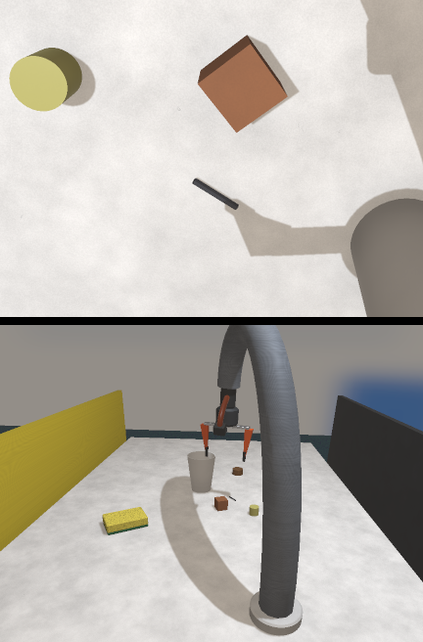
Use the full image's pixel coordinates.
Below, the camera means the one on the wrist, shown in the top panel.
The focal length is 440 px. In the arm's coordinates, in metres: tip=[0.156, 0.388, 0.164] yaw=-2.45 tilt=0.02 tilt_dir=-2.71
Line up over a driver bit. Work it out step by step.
Driver bit: at (215, 193)
Spot straight below the gripper: (251, 152)
Offset right in the image: about -0.022 m
Offset up in the image: about -0.023 m
Image right, in the arm's axes = (cos(yaw), sin(yaw)) = (cos(-2.45), sin(-2.45)) = (-0.770, -0.638)
Image up, in the arm's axes = (-sin(yaw), cos(yaw)) = (0.638, -0.770)
Move = offset right * image right + offset up * image up = -0.022 * (-0.770, -0.638) + (-0.023) * (0.638, -0.770) = (0.002, 0.032) m
Target = tip + move = (0.156, 0.388) + (0.002, 0.032) = (0.158, 0.420) m
Length of the move = sqrt(0.002^2 + 0.032^2) = 0.032 m
Lined up before moving (within 0.02 m)? 0.032 >= 0.02, so no
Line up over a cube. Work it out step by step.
Cube: at (241, 84)
Spot straight below the gripper: (251, 152)
Offset right in the image: about -0.006 m
Offset up in the image: about 0.048 m
Image right, in the arm's axes = (cos(yaw), sin(yaw)) = (cos(-2.45), sin(-2.45)) = (-0.770, -0.638)
Image up, in the arm's axes = (-sin(yaw), cos(yaw)) = (0.638, -0.770)
Move = offset right * image right + offset up * image up = -0.006 * (-0.770, -0.638) + 0.048 * (0.638, -0.770) = (0.035, -0.033) m
Target = tip + move = (0.156, 0.388) + (0.035, -0.033) = (0.191, 0.355) m
Length of the move = sqrt(0.035^2 + (-0.033)^2) = 0.048 m
Lined up before moving (within 0.02 m)? 0.048 >= 0.02, so no
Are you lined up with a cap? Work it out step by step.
Cap: at (45, 79)
Spot straight below the gripper: (251, 152)
Offset right in the image: about -0.097 m
Offset up in the image: about 0.052 m
Image right, in the arm's axes = (cos(yaw), sin(yaw)) = (cos(-2.45), sin(-2.45)) = (-0.770, -0.638)
Image up, in the arm's axes = (-sin(yaw), cos(yaw)) = (0.638, -0.770)
Move = offset right * image right + offset up * image up = -0.097 * (-0.770, -0.638) + 0.052 * (0.638, -0.770) = (0.108, 0.022) m
Target = tip + move = (0.156, 0.388) + (0.108, 0.022) = (0.264, 0.410) m
Length of the move = sqrt(0.108^2 + 0.022^2) = 0.110 m
Lined up (within 0.02 m)? 0.110 >= 0.02, so no
